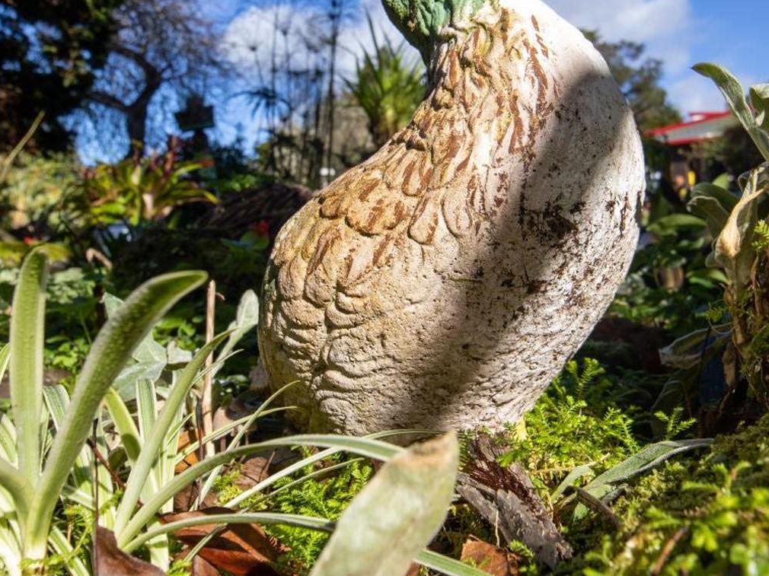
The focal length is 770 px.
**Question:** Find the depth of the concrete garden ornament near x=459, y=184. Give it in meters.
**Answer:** 0.468 m

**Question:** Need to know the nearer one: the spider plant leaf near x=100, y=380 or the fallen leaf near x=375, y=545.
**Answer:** The fallen leaf

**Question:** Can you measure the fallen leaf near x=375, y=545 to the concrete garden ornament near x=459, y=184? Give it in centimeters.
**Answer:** 23.5 cm

